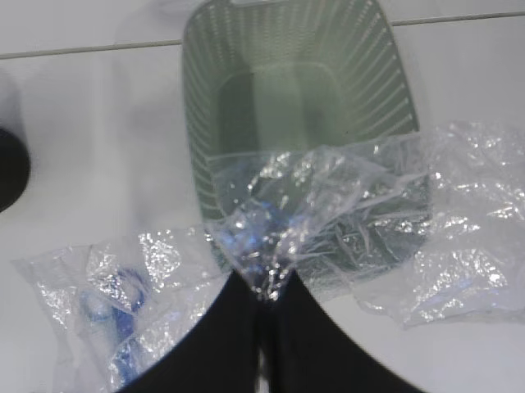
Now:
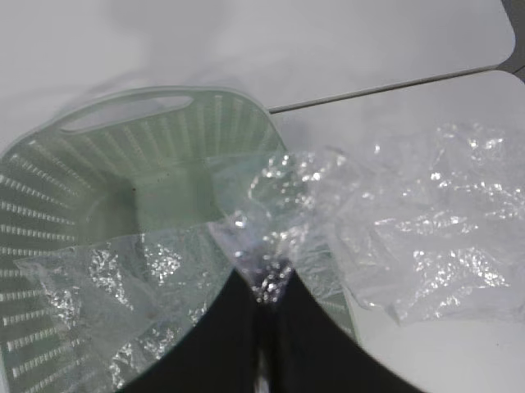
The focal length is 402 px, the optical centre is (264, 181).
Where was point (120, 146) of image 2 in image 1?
[257, 28]
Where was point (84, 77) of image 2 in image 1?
out of view
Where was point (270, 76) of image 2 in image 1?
out of view
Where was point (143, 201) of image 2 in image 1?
[262, 80]
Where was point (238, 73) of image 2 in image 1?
out of view
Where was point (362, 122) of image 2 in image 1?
[441, 38]
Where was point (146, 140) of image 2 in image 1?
[276, 25]
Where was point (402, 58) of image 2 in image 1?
out of view
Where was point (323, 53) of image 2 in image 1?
out of view
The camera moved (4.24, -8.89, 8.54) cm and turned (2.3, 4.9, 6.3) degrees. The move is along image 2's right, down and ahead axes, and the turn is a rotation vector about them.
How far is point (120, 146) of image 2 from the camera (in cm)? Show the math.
In image 1: (257, 28)
Lens distortion: small
With the camera's turn undone = (257, 28) rotated by (-2.3, -4.9, -6.3) degrees = (207, 49)
Parallax in y = 49 − 146 = -97 px
Pixels from centre = 49 − 181 = -132 px
Depth = (focal length × move down − pixels from centre × move ahead) ÷ parallax = (402 × (-8.89) − (-132) × 8.54) ÷ (-97) = (-3573.78 − (-1127.28)) ÷ (-97) = -2446.5 ÷ (-97) = 25.2 cm
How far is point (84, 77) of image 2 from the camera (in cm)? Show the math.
In image 1: out of view, so can't triangulate
Depth ≈ 30.1 cm
